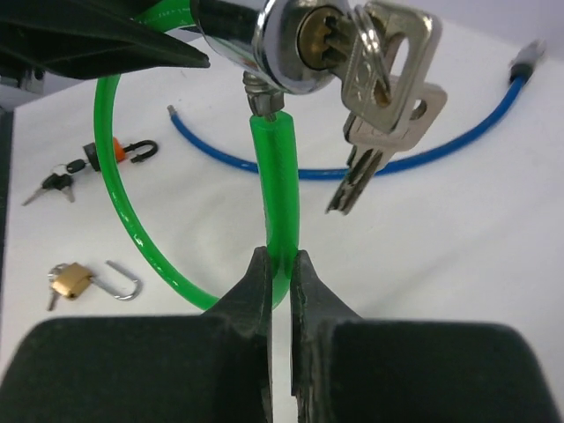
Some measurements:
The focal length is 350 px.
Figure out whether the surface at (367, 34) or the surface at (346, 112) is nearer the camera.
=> surface at (367, 34)
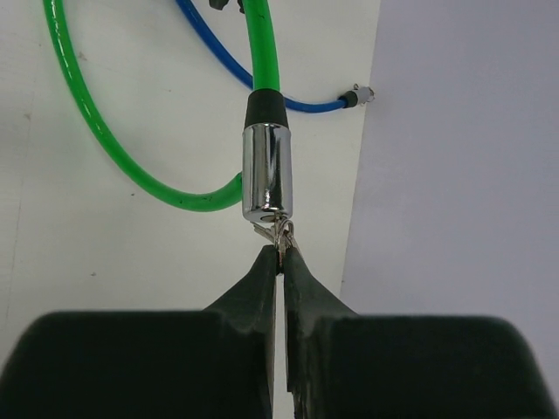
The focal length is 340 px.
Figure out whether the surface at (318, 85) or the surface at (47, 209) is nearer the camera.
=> surface at (47, 209)
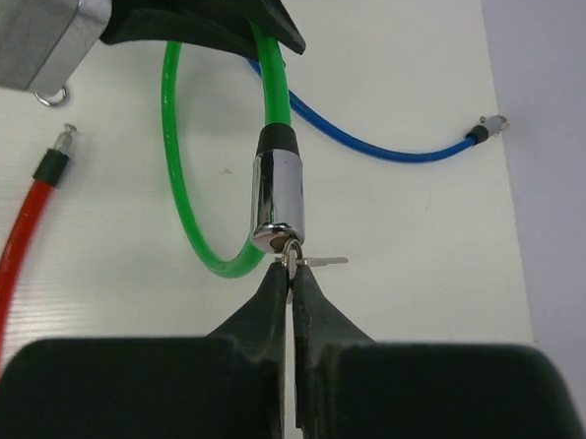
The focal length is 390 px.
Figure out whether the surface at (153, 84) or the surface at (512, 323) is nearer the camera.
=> surface at (153, 84)
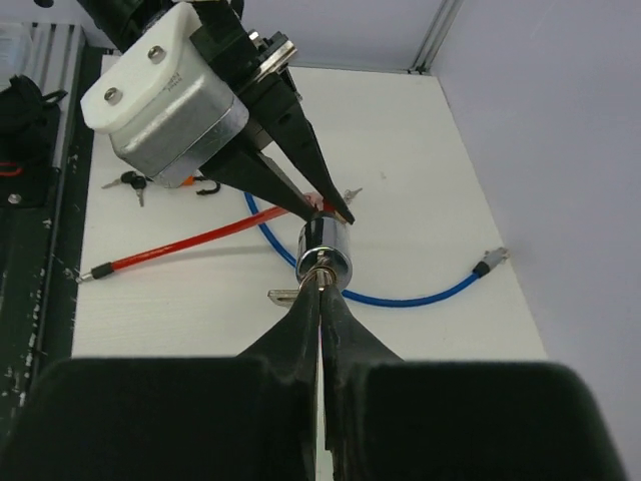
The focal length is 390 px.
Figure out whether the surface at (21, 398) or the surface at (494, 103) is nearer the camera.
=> surface at (21, 398)
